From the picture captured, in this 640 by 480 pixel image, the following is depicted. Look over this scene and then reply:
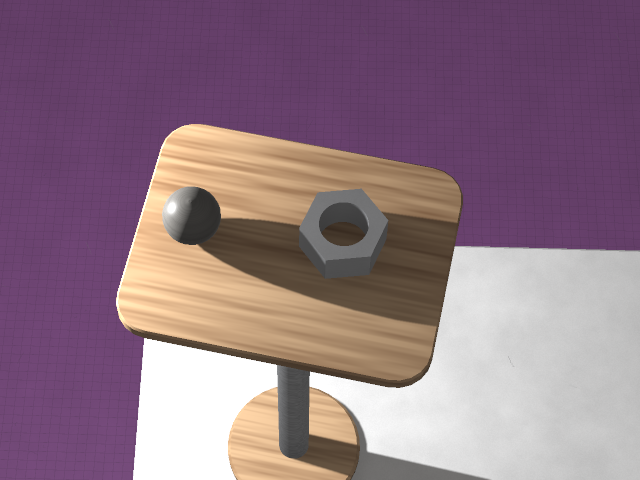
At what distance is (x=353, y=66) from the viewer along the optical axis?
2.156m

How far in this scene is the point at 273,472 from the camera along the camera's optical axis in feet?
3.520

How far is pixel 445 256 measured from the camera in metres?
0.835

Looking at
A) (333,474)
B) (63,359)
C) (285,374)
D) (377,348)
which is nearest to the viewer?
(377,348)

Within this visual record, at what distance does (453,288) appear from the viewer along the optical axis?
3.759 ft

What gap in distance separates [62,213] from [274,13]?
399mm

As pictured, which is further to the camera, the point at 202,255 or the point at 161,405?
the point at 161,405

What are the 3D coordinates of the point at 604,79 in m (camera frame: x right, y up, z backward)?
(0.370, 0.208, -2.151)

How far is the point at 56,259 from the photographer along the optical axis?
2.018m

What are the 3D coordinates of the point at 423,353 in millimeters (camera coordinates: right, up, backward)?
(51, -56, -810)

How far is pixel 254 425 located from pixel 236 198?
0.913ft

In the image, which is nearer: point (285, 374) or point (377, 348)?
point (377, 348)

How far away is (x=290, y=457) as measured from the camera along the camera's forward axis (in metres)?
1.076

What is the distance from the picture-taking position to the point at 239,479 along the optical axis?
3.516 ft

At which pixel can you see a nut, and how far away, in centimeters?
[343, 211], 83.4 centimeters

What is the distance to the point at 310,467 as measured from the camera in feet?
3.527

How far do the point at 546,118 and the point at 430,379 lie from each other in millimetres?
1061

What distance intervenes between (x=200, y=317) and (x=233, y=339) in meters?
0.020
